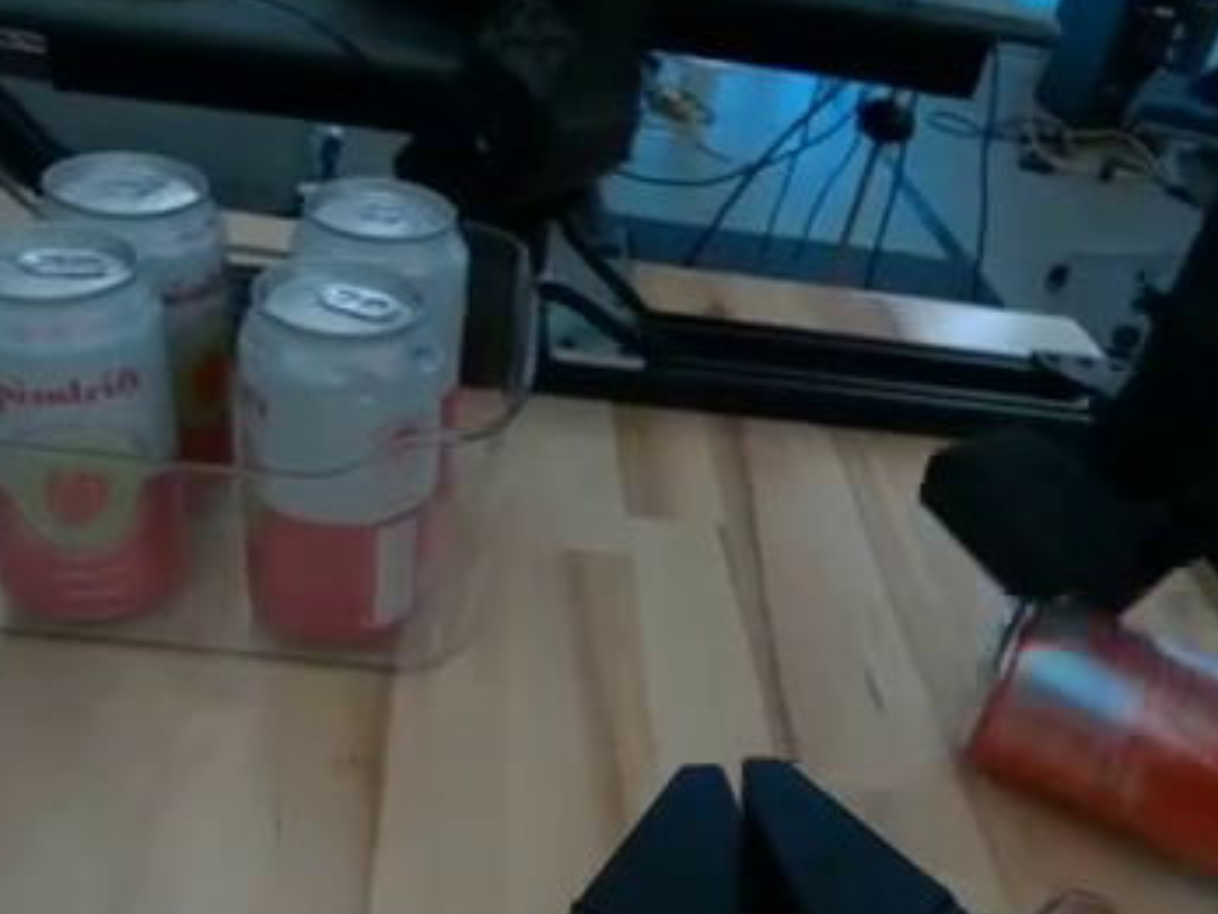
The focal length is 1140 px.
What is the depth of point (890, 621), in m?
0.483
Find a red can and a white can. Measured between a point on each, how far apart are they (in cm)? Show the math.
Red can: at (1111, 730), depth ≈ 38.3 cm
White can: at (341, 383), depth ≈ 33.2 cm
Difference in the image plane ≈ 27.0 cm
Depth difference = 38.3 - 33.2 = 5.1 cm
Straight-line distance = √(difference in the image plane² + depth difference²) = √(27.0² + 5.1²) = 27.5 cm
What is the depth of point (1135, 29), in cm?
357.1
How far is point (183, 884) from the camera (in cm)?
33.5
